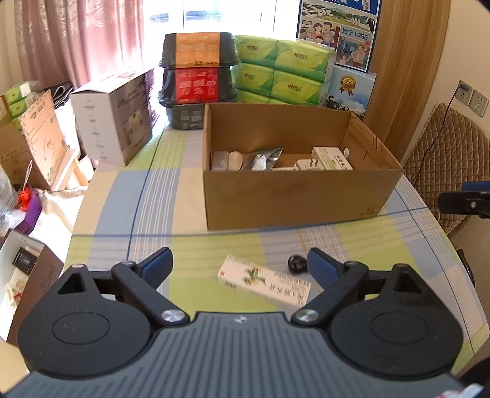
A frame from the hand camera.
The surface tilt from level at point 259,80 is 90 degrees.
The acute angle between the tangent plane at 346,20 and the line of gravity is 1 degree.
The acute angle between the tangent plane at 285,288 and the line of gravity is 88 degrees.
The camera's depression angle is 47 degrees.
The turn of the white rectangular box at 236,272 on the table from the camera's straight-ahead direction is 74 degrees.
